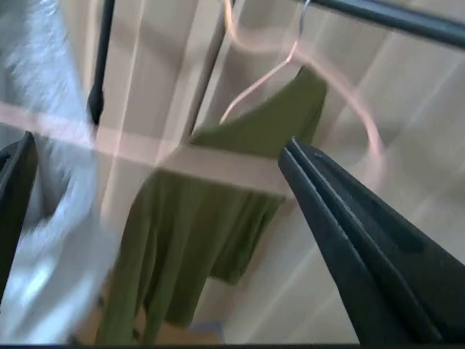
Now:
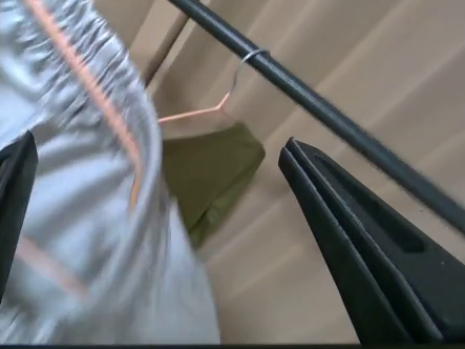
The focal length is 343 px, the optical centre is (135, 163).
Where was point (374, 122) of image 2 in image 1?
out of view
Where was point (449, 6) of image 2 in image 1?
out of view
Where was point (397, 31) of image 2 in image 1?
out of view
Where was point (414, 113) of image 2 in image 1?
out of view
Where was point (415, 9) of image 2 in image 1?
out of view
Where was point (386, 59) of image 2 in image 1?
out of view
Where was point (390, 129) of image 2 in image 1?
out of view
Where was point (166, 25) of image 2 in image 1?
[219, 14]
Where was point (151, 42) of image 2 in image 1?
[209, 35]
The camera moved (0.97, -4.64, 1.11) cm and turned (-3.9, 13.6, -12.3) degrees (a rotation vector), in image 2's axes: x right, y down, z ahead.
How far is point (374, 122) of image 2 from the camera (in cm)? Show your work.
Same point in image 1: out of view, so can't triangulate
Estimated depth ≈ 56.1 cm
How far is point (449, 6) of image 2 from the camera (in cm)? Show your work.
Same point in image 1: out of view, so can't triangulate
Estimated depth ≈ 45.5 cm
